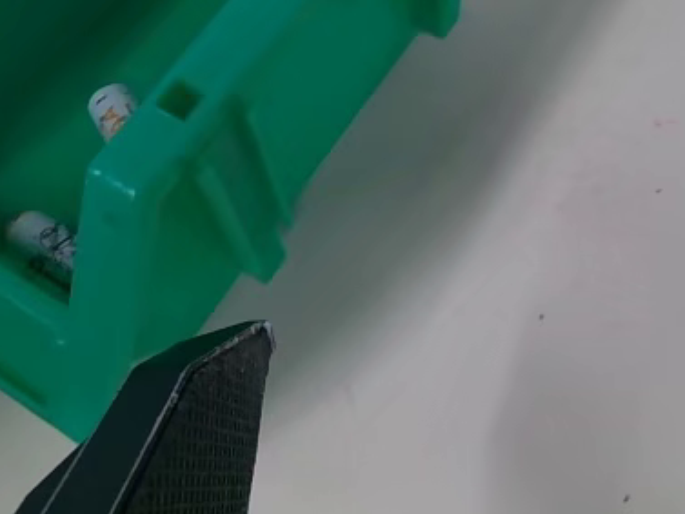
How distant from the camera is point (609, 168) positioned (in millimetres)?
208

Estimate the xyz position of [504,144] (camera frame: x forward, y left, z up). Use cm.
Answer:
(21.1, -4.8, 3.3)

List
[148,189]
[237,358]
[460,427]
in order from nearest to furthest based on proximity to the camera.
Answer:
[237,358] < [148,189] < [460,427]

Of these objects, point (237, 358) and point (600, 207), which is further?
point (600, 207)

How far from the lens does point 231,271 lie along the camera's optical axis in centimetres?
19.0

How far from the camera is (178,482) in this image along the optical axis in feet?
0.23

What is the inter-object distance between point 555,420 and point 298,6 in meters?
0.11

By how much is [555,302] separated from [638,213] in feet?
0.13

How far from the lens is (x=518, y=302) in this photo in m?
0.19

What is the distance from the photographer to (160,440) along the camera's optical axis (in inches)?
2.62

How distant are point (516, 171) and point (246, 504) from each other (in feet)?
0.48

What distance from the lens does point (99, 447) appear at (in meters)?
0.07

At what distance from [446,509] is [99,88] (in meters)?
0.16

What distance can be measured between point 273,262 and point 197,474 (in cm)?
12.3

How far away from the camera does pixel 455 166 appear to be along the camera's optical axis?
0.686ft

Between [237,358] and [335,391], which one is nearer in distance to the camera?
[237,358]

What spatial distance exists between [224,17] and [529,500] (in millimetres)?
127

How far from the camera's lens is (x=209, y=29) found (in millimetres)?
141

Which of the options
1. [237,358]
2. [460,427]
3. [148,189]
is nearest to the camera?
[237,358]

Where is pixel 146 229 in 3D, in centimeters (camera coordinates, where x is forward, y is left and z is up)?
(13.3, 3.5, 0.5)

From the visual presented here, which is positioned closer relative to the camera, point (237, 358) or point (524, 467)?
point (237, 358)

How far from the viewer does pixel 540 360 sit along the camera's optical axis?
0.603 ft

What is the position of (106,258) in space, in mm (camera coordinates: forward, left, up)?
(139, 44, -1)
